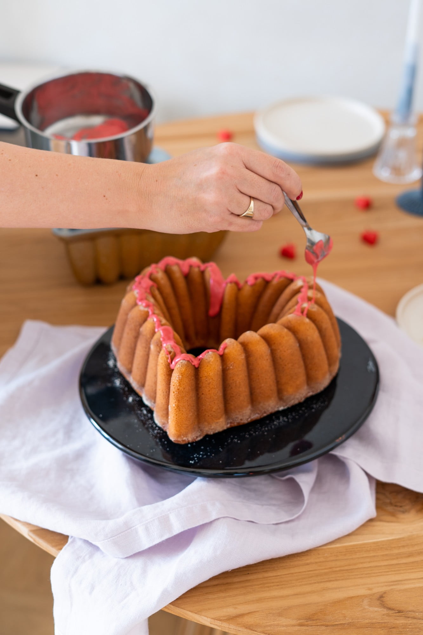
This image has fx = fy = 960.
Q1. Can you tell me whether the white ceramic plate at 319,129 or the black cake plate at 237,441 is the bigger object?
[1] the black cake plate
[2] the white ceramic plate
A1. [1] the black cake plate

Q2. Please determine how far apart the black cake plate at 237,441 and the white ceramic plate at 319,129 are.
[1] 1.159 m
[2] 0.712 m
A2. [2] 0.712 m

